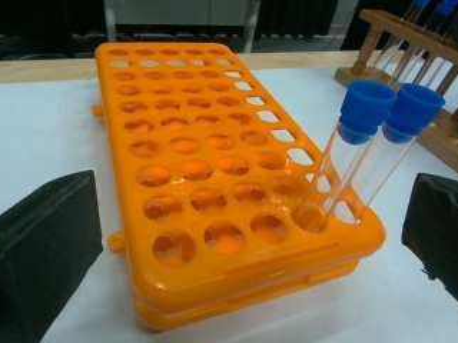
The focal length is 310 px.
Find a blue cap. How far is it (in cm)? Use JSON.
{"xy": [369, 97], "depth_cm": 10.5}
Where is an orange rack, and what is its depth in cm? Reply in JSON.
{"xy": [216, 157], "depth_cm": 17.8}
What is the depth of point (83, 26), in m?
1.900
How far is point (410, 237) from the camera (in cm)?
8.6
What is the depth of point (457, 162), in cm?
28.5
